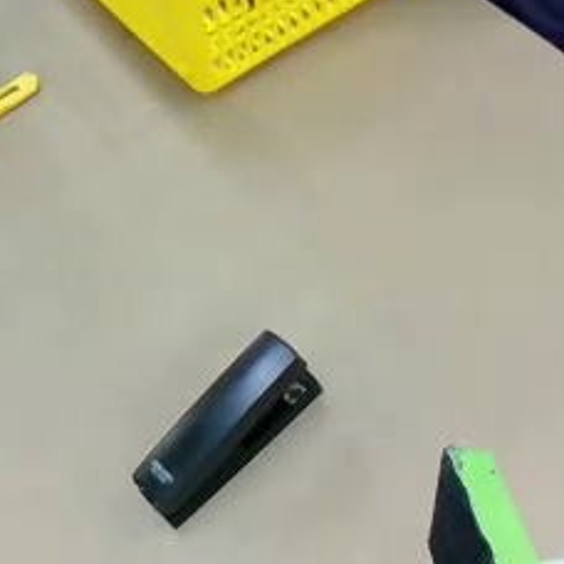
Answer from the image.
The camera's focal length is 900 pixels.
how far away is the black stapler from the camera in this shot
0.473 m
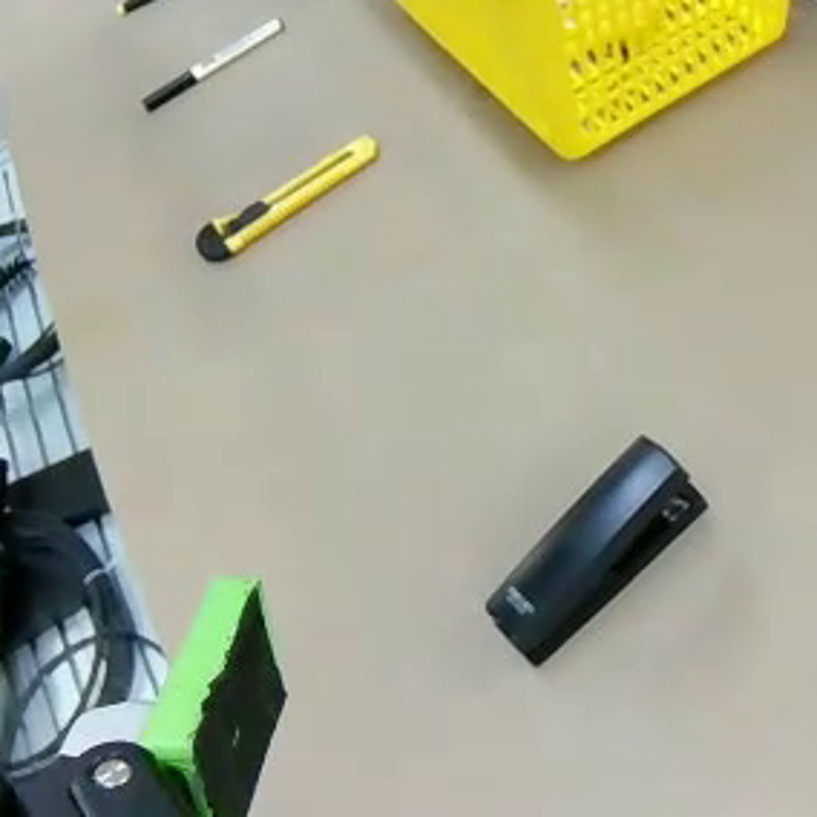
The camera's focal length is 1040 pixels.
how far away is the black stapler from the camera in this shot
0.471 m
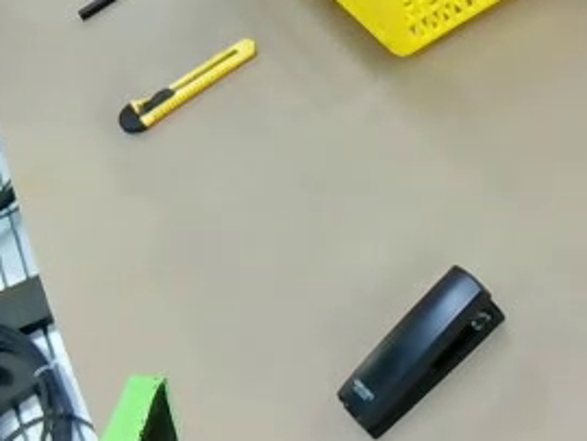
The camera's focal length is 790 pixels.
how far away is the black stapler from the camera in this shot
0.472 m
